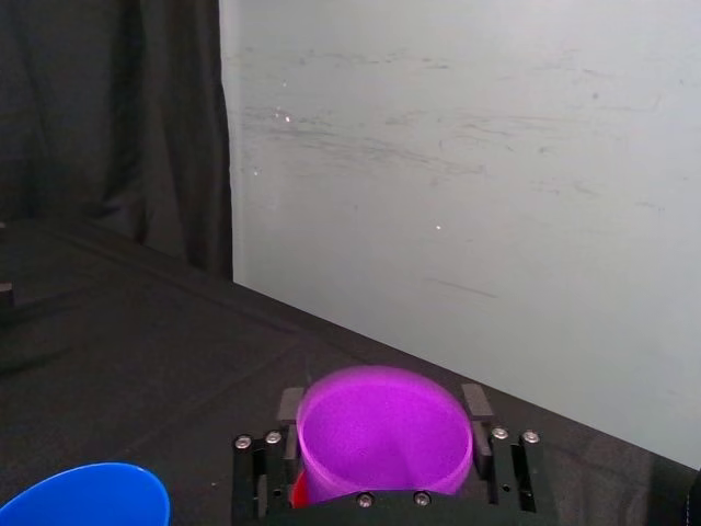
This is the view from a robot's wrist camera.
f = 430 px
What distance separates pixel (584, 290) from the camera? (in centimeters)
58.2 cm
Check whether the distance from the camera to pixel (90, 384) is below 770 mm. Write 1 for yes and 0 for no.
1
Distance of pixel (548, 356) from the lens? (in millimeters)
634 mm
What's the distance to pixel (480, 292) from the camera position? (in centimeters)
66.6 cm
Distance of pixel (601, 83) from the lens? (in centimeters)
51.0 cm
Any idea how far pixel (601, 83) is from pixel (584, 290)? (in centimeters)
26.1 cm
